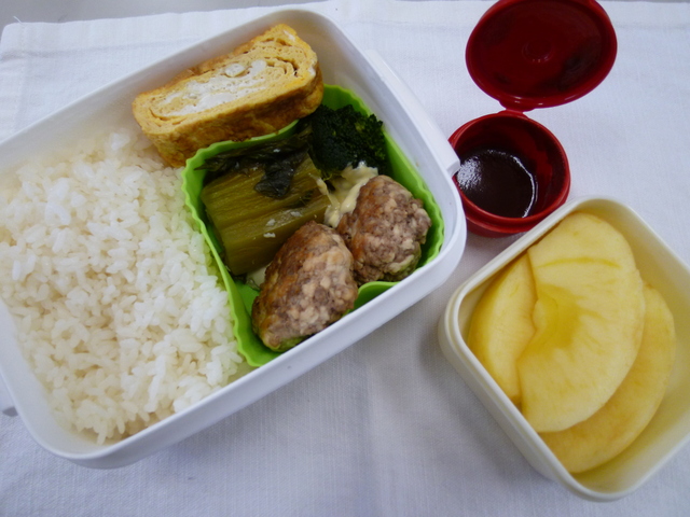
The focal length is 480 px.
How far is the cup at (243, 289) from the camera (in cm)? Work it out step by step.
Endpoints: (233, 329), (438, 206)
Actual span ≈ 10.7 cm
Span in pixels = √((438 − 233)² + (329 − 206)²) = 239 px
Distance from the camera = focal length × actual span / span in pixels = 480 × 10.7 / 239 = 21.5 cm
